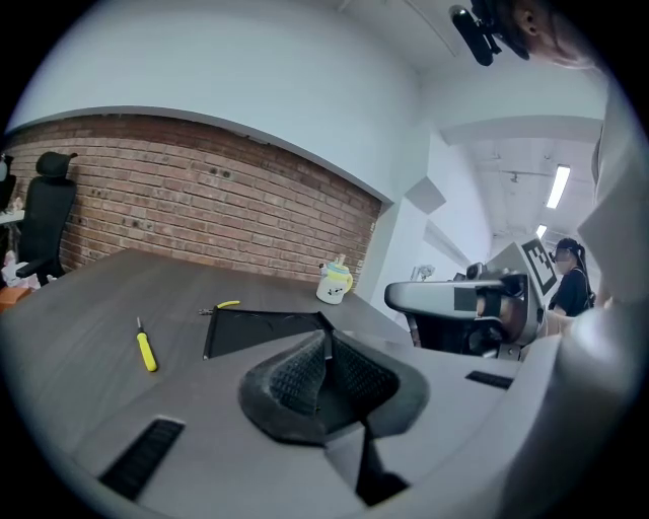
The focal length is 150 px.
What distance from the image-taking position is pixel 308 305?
56.1cm

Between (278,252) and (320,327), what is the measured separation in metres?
0.642

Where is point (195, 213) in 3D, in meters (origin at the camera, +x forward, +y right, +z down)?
(0.623, -0.660, -0.224)

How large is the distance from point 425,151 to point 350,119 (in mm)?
567

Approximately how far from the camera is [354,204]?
1.037 m

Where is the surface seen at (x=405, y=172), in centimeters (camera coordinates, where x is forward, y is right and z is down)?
(97.9, 59.1, -63.0)

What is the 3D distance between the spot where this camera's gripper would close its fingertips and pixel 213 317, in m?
0.238

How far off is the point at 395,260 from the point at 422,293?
106.0 cm

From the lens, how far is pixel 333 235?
1019mm

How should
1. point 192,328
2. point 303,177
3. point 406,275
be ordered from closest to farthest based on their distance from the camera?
1. point 192,328
2. point 303,177
3. point 406,275

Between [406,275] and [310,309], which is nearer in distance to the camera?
[310,309]

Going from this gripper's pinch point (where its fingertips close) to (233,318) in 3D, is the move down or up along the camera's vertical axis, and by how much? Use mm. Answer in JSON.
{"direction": "down", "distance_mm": 63}

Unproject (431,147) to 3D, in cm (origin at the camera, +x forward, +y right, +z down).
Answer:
(81.1, 74.5, -77.5)

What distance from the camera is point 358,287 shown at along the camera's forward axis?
1206mm

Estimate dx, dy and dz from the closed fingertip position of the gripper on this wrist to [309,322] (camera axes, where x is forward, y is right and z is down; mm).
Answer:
(218, -43, 94)

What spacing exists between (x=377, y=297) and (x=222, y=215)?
1120 mm

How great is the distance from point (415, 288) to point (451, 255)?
2578 millimetres

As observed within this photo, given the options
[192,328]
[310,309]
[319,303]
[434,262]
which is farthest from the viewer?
[434,262]

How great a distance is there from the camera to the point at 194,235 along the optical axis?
0.645m

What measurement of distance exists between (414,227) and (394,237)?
248 millimetres

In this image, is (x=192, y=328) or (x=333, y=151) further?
(x=333, y=151)

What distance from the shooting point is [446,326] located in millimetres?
122

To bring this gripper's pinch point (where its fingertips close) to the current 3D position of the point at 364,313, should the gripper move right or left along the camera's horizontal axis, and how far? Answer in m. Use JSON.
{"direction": "right", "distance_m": 0.160}

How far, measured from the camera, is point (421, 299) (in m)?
0.113

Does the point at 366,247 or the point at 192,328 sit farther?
the point at 366,247

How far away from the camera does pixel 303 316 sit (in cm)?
34.1

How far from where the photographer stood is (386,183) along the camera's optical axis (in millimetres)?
966
